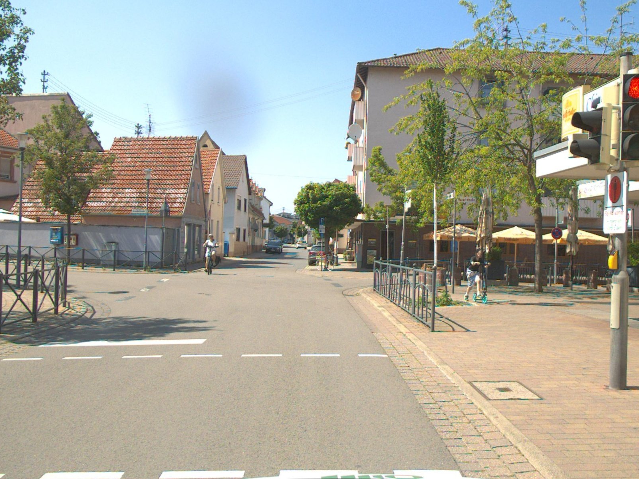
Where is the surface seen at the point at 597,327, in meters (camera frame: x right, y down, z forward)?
(4.68, 1.41, 10.73)

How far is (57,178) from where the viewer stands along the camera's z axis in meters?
32.4

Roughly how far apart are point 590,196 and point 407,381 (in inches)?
481

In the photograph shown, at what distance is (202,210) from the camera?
4310 centimetres

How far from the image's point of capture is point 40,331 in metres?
10.9

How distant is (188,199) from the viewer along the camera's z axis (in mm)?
38878

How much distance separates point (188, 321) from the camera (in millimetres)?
12624

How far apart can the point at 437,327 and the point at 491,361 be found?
3121 millimetres

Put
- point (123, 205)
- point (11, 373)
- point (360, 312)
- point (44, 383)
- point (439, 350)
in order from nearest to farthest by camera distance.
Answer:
point (44, 383) < point (11, 373) < point (439, 350) < point (360, 312) < point (123, 205)

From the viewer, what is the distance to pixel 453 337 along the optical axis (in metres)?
9.86

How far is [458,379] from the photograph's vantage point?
6.94 meters

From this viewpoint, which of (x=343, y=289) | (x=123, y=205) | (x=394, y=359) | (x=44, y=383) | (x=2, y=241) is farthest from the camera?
(x=123, y=205)

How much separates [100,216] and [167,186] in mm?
4335

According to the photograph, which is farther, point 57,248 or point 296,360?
point 57,248

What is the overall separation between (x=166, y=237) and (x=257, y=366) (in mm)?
27782

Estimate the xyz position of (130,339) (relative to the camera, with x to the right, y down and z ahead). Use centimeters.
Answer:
(-294, 148, 1012)

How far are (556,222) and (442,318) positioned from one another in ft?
101

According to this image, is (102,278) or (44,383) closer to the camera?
(44,383)

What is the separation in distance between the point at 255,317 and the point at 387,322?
2.75 metres

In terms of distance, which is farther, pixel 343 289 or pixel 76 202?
pixel 76 202

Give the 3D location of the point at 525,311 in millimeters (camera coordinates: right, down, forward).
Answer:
(4283, 1429, 13303)

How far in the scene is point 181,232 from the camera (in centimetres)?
3731

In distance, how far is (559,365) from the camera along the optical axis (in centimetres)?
743
